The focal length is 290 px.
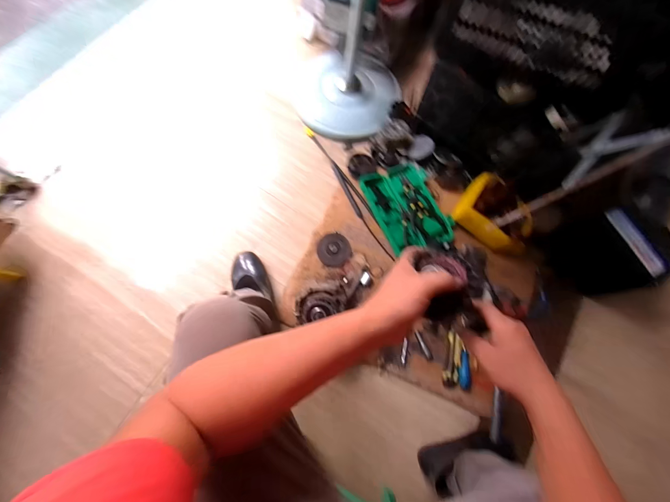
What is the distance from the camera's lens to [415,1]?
42.15 inches

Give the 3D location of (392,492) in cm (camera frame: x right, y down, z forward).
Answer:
(13.9, 58.5, 69.7)

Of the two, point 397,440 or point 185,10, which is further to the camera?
point 185,10

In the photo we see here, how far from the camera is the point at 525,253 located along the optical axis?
34.70 inches

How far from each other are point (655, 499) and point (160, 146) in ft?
6.792

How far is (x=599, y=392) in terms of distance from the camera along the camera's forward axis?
100.3cm

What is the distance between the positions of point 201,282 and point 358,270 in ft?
1.525

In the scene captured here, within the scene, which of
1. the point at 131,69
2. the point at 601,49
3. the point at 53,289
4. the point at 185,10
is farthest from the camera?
the point at 185,10

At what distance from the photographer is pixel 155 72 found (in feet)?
3.874

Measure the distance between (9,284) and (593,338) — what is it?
6.045 feet

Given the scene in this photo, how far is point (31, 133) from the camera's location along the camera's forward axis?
0.993 meters

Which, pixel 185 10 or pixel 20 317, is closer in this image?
pixel 20 317

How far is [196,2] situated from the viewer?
132.0 cm

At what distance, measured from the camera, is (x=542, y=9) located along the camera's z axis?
0.653 metres

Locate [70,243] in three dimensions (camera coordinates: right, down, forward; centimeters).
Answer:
(-79.9, -2.2, 87.2)

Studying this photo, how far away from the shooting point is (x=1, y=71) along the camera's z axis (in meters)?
1.124

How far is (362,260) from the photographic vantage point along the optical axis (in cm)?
88.8

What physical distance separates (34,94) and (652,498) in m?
2.516

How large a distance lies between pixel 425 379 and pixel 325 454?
0.326m

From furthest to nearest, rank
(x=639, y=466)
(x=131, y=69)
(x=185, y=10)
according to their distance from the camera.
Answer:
(x=185, y=10)
(x=131, y=69)
(x=639, y=466)

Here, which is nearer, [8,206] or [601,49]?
[601,49]

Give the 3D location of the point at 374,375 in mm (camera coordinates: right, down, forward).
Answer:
(111, 351, 809)

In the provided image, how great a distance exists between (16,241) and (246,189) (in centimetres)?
67.7
